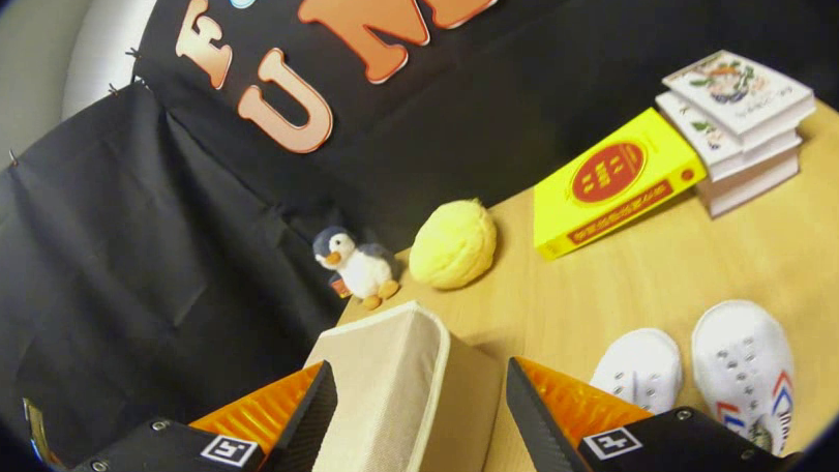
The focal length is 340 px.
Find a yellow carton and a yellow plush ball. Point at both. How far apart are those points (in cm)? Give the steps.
Yellow carton: at (638, 169), depth: about 37.8 cm
Yellow plush ball: at (450, 259), depth: about 54.9 cm
Offset across the image: about 28.3 cm
Depth offset = 54.9 - 37.8 = 17.1 cm
Total distance = sqrt(offset across the image^2 + depth offset^2) = sqrt(28.3^2 + 17.1^2) = 33.1 cm
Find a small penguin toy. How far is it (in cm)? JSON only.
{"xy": [362, 264], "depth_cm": 75.5}
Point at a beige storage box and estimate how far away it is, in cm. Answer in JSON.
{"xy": [399, 464], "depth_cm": 20.6}
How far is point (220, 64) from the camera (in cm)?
79.8
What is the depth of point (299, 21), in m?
0.64
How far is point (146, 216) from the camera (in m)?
0.89
